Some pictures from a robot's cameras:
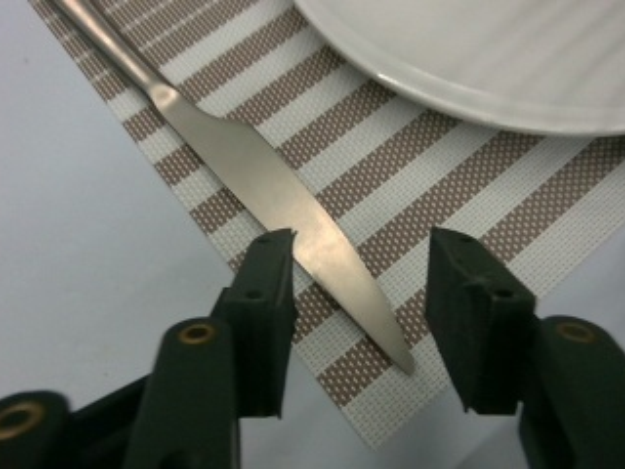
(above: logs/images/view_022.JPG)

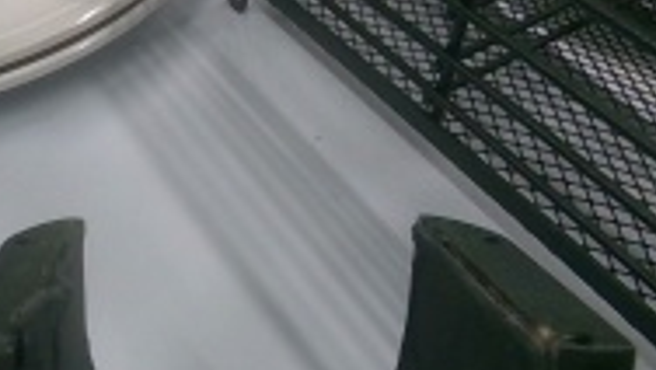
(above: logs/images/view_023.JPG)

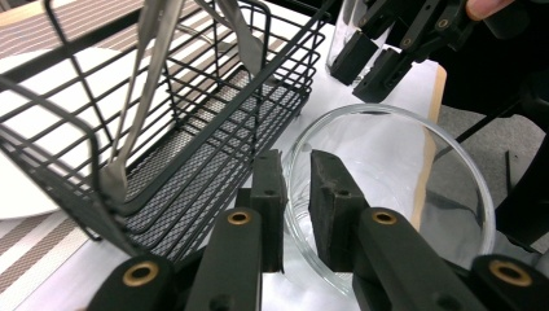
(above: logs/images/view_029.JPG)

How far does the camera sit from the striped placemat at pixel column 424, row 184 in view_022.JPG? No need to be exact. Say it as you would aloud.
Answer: Fourteen centimetres.
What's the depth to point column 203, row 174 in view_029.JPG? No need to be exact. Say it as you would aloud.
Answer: Twenty-four centimetres.
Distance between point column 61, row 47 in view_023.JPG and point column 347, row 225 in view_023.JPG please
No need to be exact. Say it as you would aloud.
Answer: Nine centimetres.
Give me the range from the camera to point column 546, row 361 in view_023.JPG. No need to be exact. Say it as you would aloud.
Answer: Seven centimetres.
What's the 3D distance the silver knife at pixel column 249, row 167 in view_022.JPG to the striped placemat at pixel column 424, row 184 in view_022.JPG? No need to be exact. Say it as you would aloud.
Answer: Six centimetres.
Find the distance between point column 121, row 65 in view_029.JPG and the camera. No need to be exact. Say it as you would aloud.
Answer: Thirty centimetres.
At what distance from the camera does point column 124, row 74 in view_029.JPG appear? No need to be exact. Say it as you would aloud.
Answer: Thirty centimetres.
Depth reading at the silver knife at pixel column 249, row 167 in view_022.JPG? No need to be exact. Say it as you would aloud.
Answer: Fourteen centimetres.
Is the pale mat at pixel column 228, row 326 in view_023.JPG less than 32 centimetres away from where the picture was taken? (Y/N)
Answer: Y.
